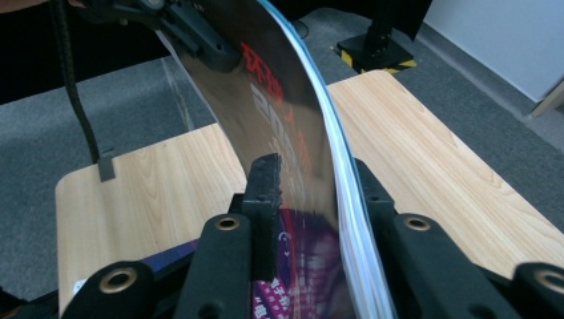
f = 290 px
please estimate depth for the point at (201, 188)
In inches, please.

Roughly 16.4 in from the viewpoint.

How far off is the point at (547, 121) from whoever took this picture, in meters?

Maybe 1.268 m.

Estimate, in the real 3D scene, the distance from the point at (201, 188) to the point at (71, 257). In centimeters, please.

Close to 17.9 cm.

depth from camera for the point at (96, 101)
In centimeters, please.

About 139.2 cm.

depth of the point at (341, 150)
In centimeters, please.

Around 6.9 cm.

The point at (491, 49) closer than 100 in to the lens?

Yes.

